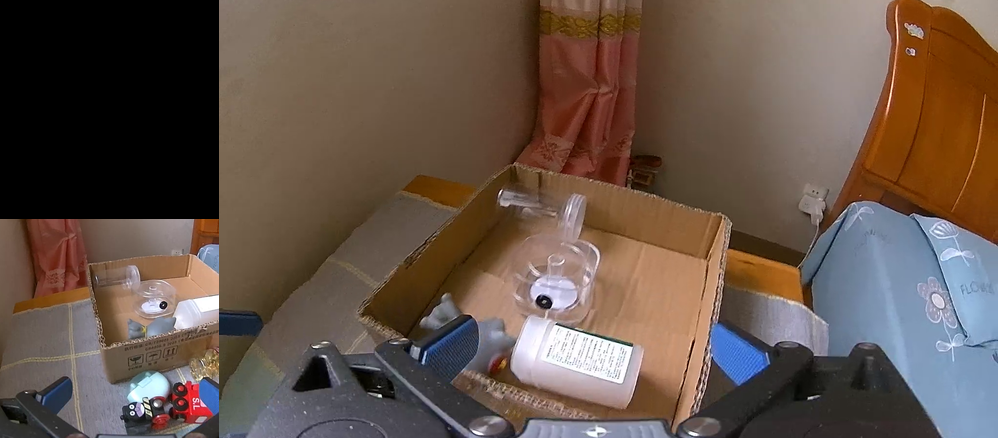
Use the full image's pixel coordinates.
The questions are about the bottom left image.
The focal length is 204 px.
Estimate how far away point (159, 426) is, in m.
0.212
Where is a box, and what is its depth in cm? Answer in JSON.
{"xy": [165, 349], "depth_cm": 25.9}
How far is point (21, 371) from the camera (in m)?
0.280
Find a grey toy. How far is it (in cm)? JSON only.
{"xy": [152, 326], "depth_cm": 28.5}
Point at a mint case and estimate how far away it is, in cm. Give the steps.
Position in the image: (149, 386)
Edges: (128, 389), (169, 381)
Span in pixels = √((169 − 128)² + (389 − 381)²) = 42 px
Real span ≈ 5.3 cm
Depth = focal length × real span / span in pixels = 204 × 5.3 / 42 = 25.7 cm
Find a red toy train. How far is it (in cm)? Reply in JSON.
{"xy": [189, 403], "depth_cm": 22.8}
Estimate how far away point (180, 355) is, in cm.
27.9
